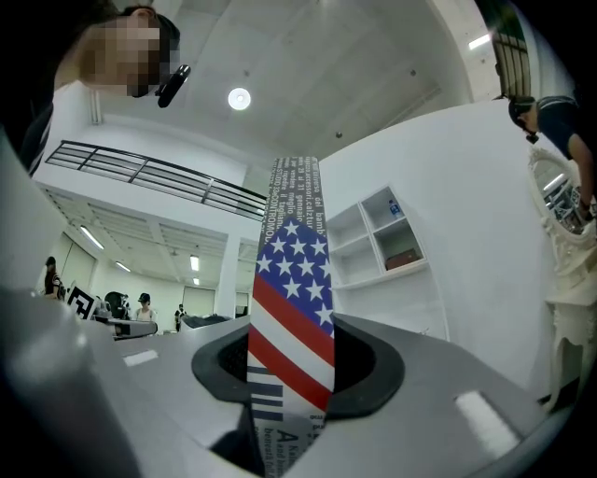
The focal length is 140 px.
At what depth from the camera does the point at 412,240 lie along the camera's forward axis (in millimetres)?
956

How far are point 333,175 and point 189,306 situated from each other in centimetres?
767.8

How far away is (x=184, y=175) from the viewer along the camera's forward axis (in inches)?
92.67

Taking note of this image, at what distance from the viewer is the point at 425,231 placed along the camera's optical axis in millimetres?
929

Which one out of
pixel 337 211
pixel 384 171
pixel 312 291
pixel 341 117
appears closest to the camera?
pixel 312 291

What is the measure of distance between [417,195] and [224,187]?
3.60 metres

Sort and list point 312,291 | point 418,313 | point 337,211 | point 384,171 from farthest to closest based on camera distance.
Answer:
point 337,211, point 384,171, point 418,313, point 312,291

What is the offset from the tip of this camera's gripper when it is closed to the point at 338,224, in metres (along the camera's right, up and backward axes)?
(0.427, 0.226, -1.355)

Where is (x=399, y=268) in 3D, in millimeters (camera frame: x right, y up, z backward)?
(659, -180, -797)

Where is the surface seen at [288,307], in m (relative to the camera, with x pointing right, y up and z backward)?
(-0.006, -0.043, -0.086)

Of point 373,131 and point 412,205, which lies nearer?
point 412,205

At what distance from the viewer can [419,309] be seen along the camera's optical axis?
2.607 feet

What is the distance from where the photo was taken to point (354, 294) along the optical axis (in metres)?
1.24

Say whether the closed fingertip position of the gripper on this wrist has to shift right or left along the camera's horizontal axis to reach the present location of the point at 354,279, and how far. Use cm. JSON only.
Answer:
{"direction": "right", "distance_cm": 53.9}

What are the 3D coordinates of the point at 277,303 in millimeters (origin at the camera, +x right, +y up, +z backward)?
(-14, -41, -87)

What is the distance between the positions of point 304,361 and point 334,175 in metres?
2.29

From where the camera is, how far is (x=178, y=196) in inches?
81.72

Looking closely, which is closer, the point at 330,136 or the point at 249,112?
the point at 249,112

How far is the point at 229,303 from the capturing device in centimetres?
196.9

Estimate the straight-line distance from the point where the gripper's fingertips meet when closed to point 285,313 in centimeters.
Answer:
2.3

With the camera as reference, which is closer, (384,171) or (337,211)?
(384,171)

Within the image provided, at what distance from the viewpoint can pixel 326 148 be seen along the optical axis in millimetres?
4338

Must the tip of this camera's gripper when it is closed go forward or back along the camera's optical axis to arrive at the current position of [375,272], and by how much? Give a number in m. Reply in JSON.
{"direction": "forward", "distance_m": 1.031}

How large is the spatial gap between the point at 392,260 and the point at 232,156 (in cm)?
465.5

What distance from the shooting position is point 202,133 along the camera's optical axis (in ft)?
9.48

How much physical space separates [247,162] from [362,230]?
4.08m

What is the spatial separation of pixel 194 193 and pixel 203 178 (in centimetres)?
56.4
